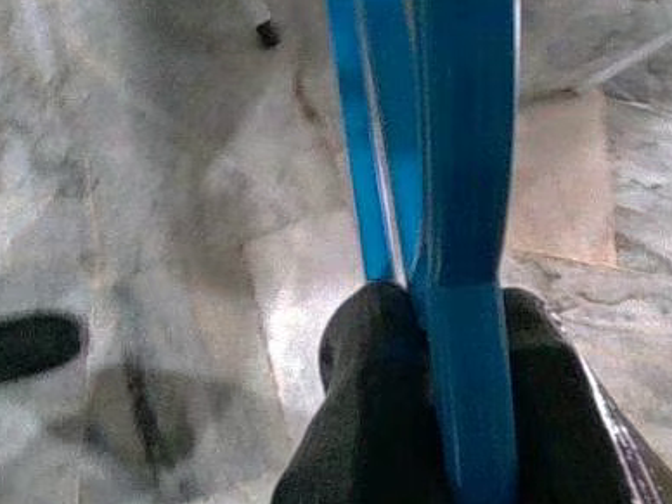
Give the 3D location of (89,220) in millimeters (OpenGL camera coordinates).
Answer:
(-266, 33, -784)

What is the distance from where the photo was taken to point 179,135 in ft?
2.778

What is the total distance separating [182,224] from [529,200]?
0.454m

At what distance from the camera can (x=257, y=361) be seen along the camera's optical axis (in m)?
0.772

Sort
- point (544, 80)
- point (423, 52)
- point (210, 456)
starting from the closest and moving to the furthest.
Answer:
point (423, 52)
point (210, 456)
point (544, 80)

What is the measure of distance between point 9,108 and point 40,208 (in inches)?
4.95

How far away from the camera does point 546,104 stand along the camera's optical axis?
39.11 inches

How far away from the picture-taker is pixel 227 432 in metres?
0.738

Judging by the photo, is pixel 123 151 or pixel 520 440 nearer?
pixel 520 440

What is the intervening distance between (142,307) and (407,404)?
2.393 ft

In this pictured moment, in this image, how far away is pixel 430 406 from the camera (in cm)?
6.7

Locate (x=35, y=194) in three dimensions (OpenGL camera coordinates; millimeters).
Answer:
(-321, 60, -781)

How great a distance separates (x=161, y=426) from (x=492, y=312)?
71.0 centimetres

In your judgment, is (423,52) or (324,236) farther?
(324,236)

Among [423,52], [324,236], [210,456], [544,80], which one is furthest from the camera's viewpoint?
[544,80]

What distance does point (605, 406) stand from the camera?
2.55 inches

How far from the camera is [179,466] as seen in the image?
2.347 ft

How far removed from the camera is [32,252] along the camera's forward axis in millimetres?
756

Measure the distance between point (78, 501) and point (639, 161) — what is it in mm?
857

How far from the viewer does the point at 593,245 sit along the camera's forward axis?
93.8 cm

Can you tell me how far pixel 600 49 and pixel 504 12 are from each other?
3.647 ft

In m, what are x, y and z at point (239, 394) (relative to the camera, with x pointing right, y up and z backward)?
(-0.103, -0.154, -0.756)
